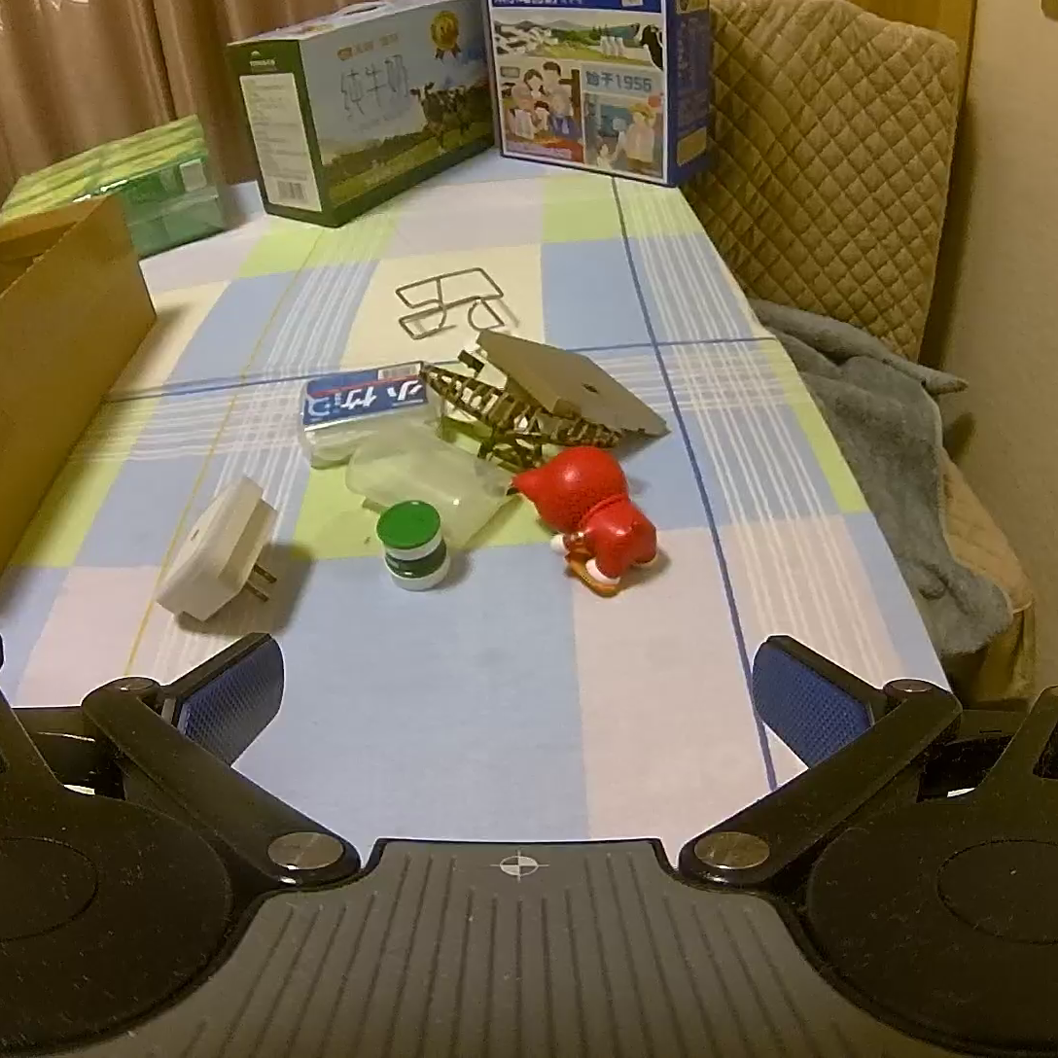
Of the green milk carton case seen at (x=365, y=98) and the red toy seen at (x=576, y=493), which sits deeper in the scene?
the green milk carton case
Edge to edge, how wide is the red toy seen at (x=576, y=493)?
around 4.2 cm
Determine the length of the red toy seen at (x=576, y=493).
around 6.4 cm
If I drew a straight line from the green milk carton case seen at (x=365, y=98) to the red toy seen at (x=576, y=493), how long would it be?
around 52.3 cm
